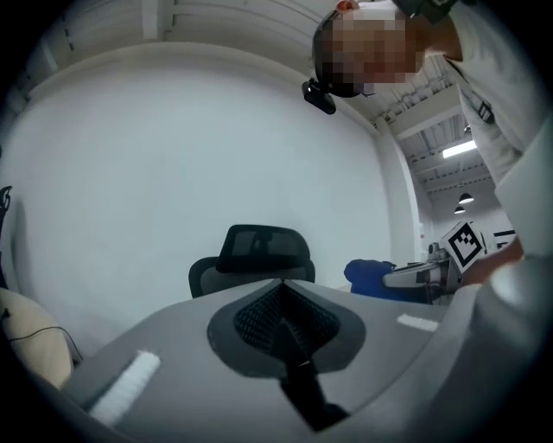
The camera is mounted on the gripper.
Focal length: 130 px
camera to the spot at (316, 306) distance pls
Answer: about 2.7 in
